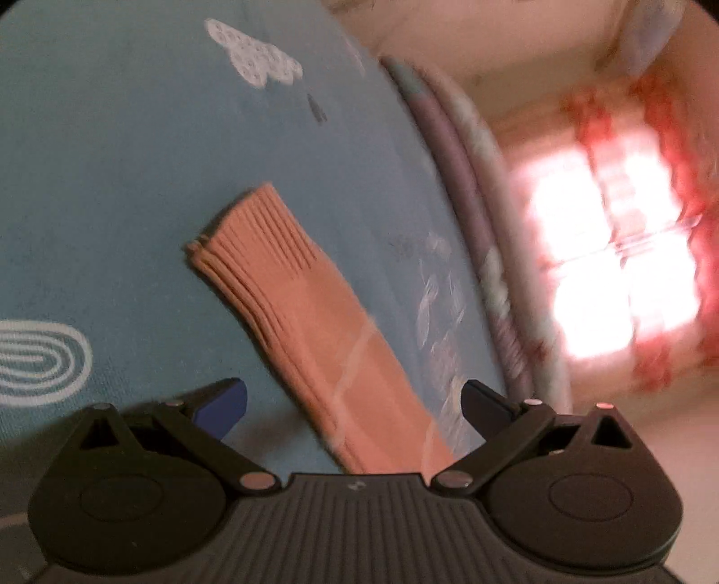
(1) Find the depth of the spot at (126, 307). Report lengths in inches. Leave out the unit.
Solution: 3.9
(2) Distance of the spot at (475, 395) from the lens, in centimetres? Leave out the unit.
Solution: 12.2
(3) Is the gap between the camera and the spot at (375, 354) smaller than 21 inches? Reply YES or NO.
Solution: YES
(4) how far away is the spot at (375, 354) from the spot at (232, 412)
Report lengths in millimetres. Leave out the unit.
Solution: 141
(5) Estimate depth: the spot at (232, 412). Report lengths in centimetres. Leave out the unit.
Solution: 11.4
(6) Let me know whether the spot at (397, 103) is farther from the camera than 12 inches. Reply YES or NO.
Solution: YES
